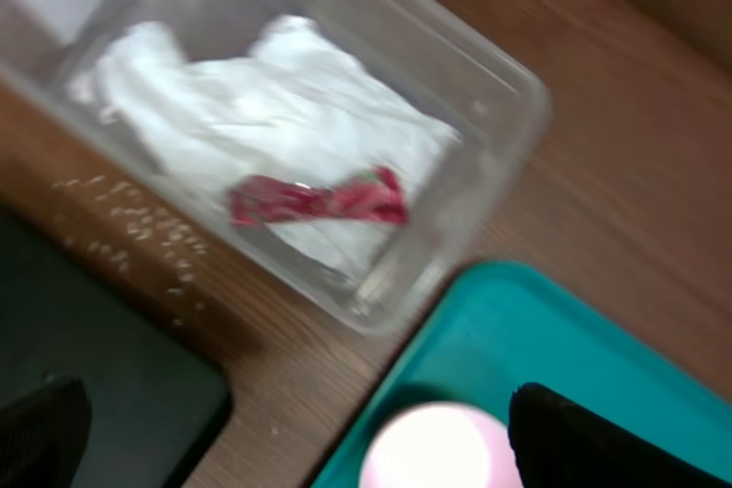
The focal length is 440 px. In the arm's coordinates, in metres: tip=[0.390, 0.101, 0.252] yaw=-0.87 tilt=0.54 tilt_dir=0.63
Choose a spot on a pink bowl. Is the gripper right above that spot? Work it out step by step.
Pink bowl: pixel (441, 446)
Going straight down, the gripper lands at: (287, 313)
Error right in the image ≈ 0.118 m
Error up in the image ≈ -0.098 m
Image right, in the arm's axes = (cos(yaw), sin(yaw)) = (cos(-0.87), sin(-0.87)) = (0.645, -0.764)
Image up, in the arm's axes = (-sin(yaw), cos(yaw)) = (0.764, 0.645)
Move = error right × image right + error up × image up = 0.118 × (0.645, -0.764) + (-0.098) × (0.764, 0.645) = (0.001, -0.153) m
New position = tip + move = (0.390, 0.101) + (0.001, -0.153) = (0.391, -0.052) m
Length of the move = √(0.001² + (-0.153)²) = 0.153 m
Lined up (within 0.02 m)? 0.153 ≥ 0.02, so no
